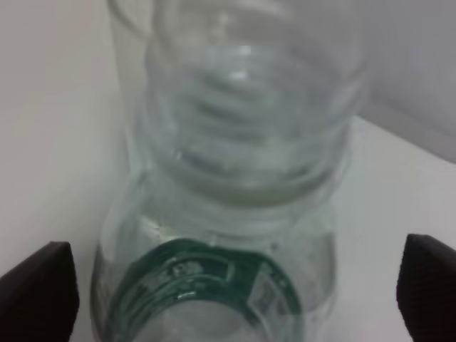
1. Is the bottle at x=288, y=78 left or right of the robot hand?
Right.
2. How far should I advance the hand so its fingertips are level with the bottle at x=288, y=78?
About 9.7 in.
